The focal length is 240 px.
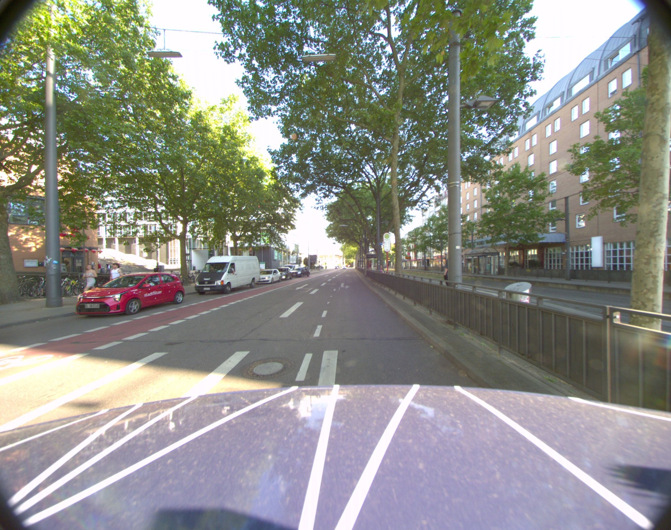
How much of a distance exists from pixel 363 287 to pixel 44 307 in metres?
15.9

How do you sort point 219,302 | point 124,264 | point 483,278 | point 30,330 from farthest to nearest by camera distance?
1. point 124,264
2. point 483,278
3. point 219,302
4. point 30,330

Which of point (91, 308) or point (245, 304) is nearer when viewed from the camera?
point (91, 308)

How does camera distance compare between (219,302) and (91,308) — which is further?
(219,302)

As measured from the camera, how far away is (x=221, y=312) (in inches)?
358

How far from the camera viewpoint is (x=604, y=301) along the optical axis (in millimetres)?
10253

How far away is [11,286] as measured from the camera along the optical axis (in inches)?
417

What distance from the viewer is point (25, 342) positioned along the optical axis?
5.89 m

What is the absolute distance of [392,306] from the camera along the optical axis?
857 centimetres

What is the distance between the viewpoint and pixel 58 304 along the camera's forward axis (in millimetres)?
9290

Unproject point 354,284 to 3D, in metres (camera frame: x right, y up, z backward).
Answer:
(1.51, -1.42, -20.09)

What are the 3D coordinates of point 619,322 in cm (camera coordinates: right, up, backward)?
(815, -158, -679)

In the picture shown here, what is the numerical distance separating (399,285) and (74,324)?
37.3 feet

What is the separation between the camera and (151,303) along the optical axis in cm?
922

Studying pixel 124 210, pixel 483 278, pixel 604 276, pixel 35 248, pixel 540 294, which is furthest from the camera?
pixel 35 248

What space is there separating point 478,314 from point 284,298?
32.5 feet

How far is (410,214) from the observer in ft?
144

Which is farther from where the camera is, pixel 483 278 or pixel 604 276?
pixel 483 278

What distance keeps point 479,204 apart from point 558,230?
21279mm

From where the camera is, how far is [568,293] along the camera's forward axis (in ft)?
43.1

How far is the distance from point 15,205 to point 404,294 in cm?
1706

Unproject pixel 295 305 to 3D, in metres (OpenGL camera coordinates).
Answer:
(-1.78, -1.64, -10.17)

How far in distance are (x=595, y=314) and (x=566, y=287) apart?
28.7 ft
